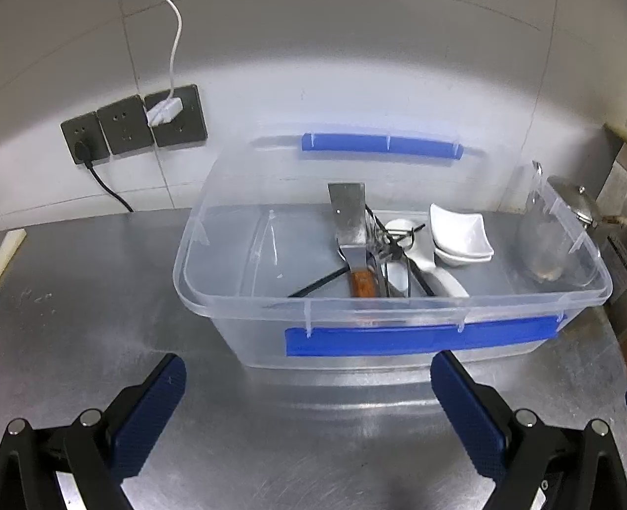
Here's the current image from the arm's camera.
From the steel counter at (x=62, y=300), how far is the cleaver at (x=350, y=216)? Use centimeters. 46.5
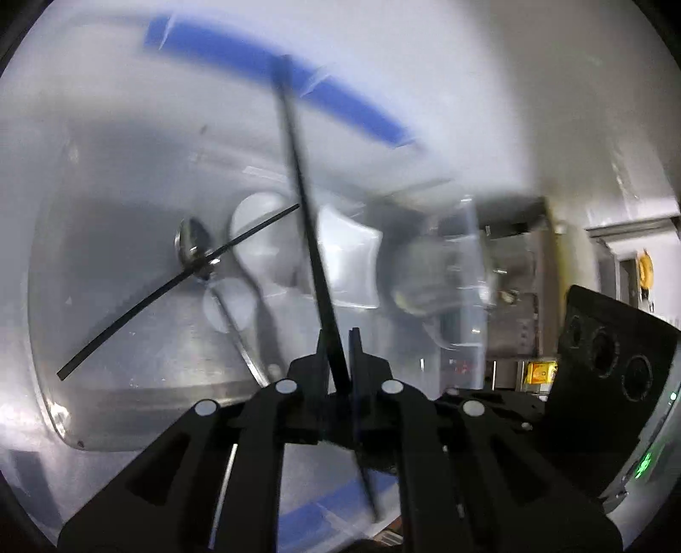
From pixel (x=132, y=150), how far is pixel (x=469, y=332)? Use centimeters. 38.8
